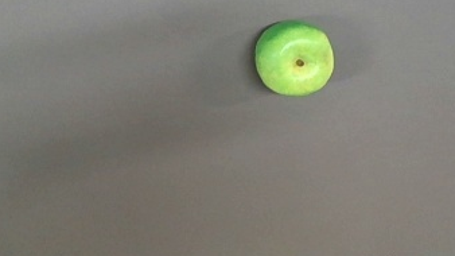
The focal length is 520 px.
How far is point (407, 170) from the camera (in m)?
0.635
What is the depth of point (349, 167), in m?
0.628
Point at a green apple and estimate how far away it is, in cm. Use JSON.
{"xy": [294, 57], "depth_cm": 52.0}
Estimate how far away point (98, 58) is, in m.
0.572
